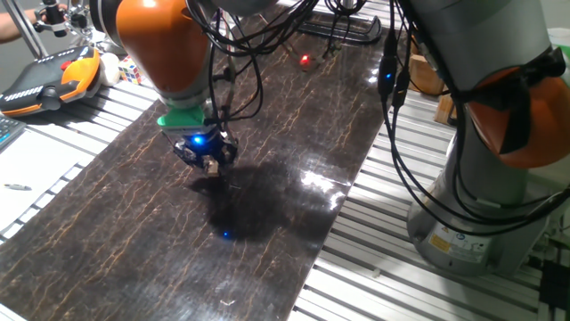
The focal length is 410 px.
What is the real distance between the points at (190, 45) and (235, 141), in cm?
28.3
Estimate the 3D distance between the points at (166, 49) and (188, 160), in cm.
33.3
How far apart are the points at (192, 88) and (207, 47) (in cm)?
7.2
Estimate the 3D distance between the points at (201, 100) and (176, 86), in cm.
6.7
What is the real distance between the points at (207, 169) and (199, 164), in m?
0.040
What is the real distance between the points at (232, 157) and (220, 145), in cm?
4.1
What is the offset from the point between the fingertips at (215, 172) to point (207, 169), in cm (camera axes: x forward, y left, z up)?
-0.7, 1.9, 0.6
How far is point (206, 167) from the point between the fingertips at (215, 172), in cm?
2.7
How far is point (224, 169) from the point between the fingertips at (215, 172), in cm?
3.2
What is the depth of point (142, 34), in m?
0.574
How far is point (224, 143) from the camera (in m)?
0.848
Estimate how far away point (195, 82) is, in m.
0.672
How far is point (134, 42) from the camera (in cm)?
58.7
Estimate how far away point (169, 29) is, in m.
0.572
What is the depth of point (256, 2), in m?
0.516
